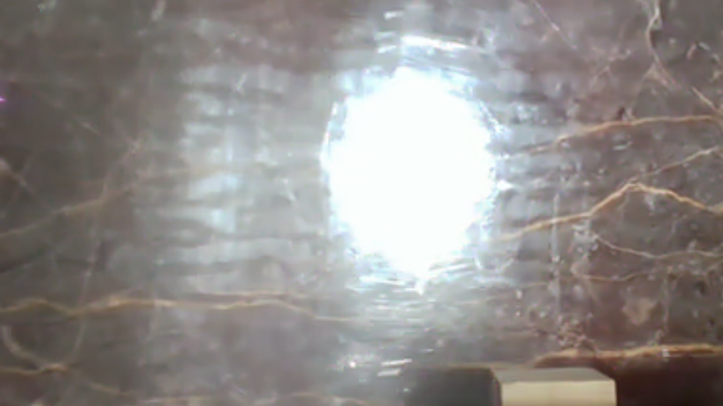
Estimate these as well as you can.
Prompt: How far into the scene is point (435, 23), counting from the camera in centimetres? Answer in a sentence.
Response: Point (435, 23) lies at roughly 25.7 cm from the camera.

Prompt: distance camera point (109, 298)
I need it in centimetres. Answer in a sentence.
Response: The camera is separated from point (109, 298) by 25.6 cm.

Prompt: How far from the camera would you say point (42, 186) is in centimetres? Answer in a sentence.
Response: The camera sees point (42, 186) at a depth of 26.0 cm.

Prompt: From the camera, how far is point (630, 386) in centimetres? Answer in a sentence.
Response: Along the camera's viewing axis, point (630, 386) is 24.3 cm out.

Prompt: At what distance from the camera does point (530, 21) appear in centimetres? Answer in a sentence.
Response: The estimated depth of point (530, 21) from the camera is 25.5 cm.

